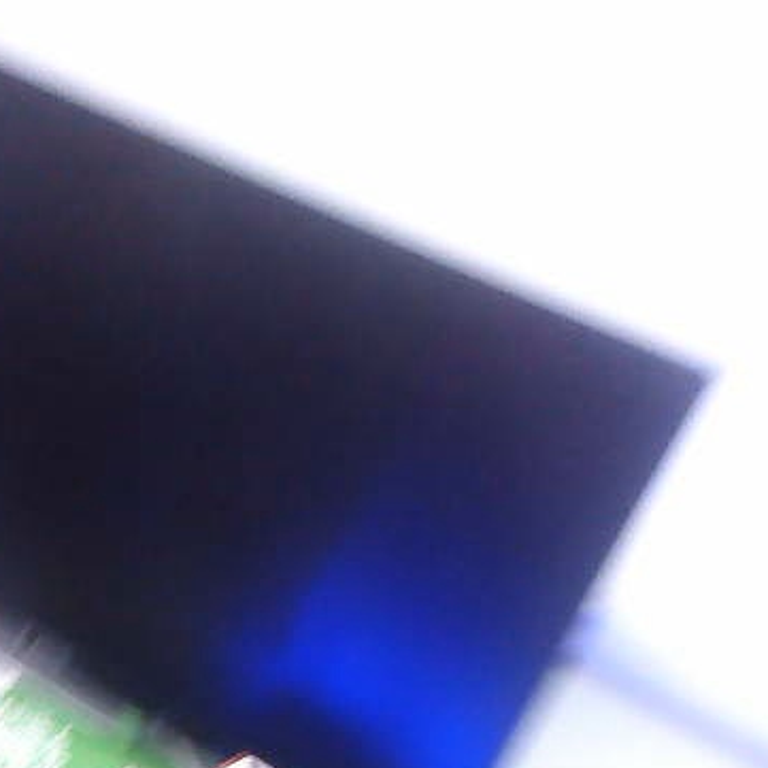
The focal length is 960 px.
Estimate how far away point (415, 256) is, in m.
0.457
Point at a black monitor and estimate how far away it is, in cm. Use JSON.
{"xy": [215, 492], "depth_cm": 52.2}
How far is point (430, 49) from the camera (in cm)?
53.4
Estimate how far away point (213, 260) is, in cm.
49.5
